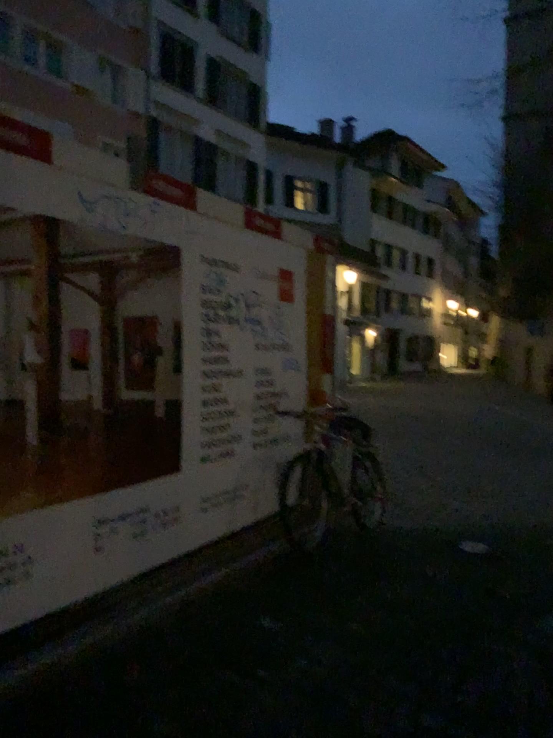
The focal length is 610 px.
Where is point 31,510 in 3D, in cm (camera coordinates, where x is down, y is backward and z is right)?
(64, -263, -105)

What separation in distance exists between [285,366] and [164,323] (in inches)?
53.0

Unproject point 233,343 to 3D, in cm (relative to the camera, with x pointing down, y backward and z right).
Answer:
(-12, -398, -27)

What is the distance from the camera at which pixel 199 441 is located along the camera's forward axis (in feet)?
12.1

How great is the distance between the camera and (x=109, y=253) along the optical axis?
10.0 ft

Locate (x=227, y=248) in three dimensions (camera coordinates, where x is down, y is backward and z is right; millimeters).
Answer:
(-716, -3869, -303)

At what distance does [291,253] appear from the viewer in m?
4.48

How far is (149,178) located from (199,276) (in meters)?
0.63

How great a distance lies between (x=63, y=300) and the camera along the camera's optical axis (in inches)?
110

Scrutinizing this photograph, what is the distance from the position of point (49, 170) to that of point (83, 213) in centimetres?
24

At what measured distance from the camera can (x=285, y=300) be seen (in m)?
4.45

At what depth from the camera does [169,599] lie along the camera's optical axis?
317 centimetres

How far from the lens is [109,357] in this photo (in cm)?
301

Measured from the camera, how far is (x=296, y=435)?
15.2ft

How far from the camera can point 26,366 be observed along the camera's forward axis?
101 inches

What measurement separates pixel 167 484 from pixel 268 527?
4.06 feet
